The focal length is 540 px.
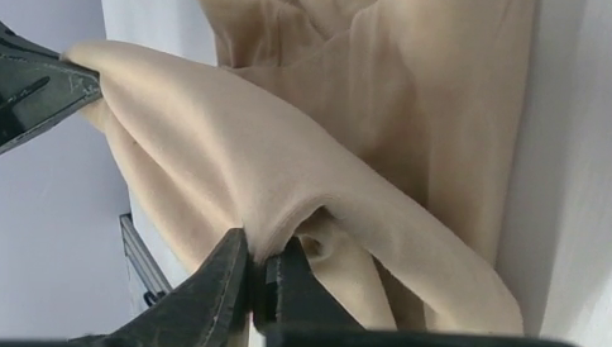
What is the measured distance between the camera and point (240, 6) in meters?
0.300

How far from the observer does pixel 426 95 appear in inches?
8.17

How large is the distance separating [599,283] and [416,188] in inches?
3.05

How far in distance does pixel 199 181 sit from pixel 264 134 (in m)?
0.030

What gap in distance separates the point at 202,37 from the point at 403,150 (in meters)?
0.244

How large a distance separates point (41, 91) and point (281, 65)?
147 millimetres

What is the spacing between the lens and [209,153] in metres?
0.178

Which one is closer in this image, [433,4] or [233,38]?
[433,4]

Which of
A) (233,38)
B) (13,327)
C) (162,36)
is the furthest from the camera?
(13,327)

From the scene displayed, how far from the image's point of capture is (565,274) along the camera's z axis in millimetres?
192

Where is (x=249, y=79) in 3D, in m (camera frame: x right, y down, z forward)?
(-0.032, -0.053, 0.305)

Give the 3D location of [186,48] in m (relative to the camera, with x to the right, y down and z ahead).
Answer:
(-0.103, -0.106, 0.459)

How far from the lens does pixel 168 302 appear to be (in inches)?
3.60

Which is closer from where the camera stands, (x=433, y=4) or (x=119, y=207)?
(x=433, y=4)

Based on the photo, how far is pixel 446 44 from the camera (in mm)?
193

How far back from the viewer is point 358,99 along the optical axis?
24.5 cm

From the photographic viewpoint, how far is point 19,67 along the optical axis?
31.2cm

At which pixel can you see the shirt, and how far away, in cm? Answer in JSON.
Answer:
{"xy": [403, 67], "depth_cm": 21.8}
